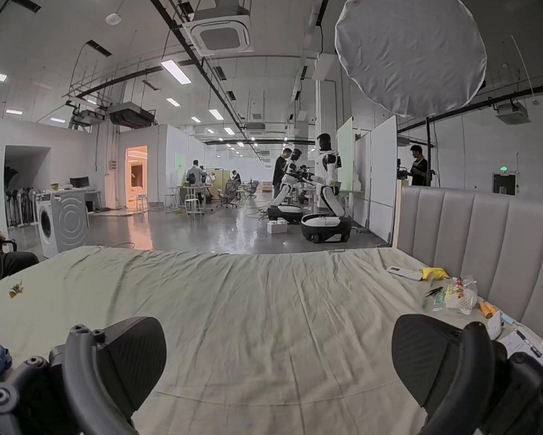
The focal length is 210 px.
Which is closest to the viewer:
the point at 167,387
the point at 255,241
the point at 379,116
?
the point at 167,387

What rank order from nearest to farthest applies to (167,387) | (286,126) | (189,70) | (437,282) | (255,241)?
(167,387) → (437,282) → (255,241) → (189,70) → (286,126)

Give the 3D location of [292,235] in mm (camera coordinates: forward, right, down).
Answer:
(3430, 346, 292)

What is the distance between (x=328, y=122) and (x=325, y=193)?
3746 millimetres

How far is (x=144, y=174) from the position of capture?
6400 millimetres

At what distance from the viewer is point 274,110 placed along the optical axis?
7.23 metres

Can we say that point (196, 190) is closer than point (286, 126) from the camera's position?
Yes

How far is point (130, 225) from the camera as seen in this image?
410.1 cm

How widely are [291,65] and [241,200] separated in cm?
481.4

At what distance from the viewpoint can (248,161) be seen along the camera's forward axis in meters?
7.12

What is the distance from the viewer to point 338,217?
9.606 feet

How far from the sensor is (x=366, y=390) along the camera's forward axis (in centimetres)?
25.8

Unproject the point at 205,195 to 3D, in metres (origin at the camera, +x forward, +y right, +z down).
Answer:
(6.205, -2.036, -0.666)

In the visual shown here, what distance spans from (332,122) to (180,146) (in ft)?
17.21

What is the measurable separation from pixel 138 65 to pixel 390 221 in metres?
6.75

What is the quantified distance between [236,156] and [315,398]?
24.699 feet

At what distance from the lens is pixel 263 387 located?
0.29 meters

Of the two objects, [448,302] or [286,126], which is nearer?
[448,302]

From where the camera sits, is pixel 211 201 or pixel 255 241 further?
pixel 211 201

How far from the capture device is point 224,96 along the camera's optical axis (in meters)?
6.63

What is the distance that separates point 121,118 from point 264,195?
5.66 meters

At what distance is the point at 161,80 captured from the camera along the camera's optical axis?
5302 mm

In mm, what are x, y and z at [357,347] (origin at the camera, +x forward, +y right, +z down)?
(372, 188, 287)
